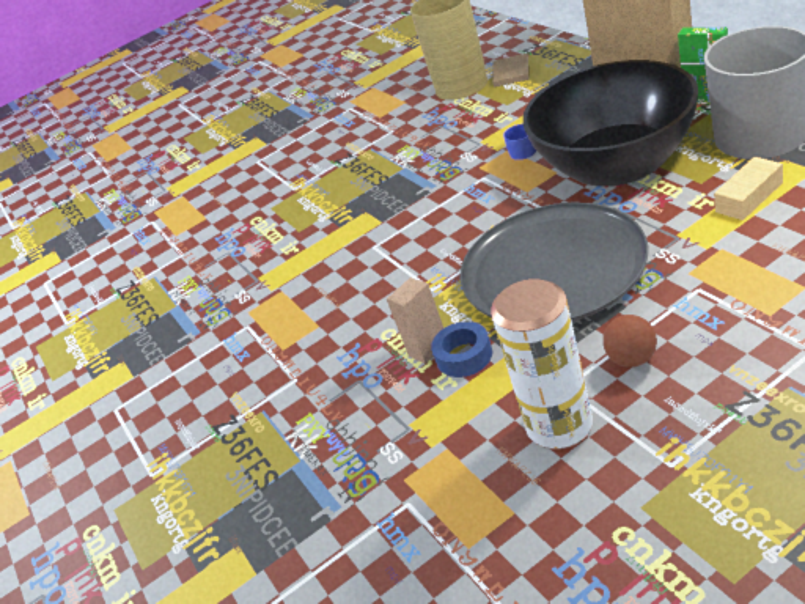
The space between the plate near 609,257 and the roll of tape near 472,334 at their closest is 1.7 cm.
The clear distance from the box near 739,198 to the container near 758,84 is 2.9 cm.
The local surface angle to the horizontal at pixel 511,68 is 1 deg.
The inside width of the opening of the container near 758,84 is 9.2 cm.
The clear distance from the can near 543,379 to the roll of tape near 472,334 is 7.3 cm.
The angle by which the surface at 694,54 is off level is 90 deg.
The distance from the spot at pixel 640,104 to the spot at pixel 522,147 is 13.7 cm.
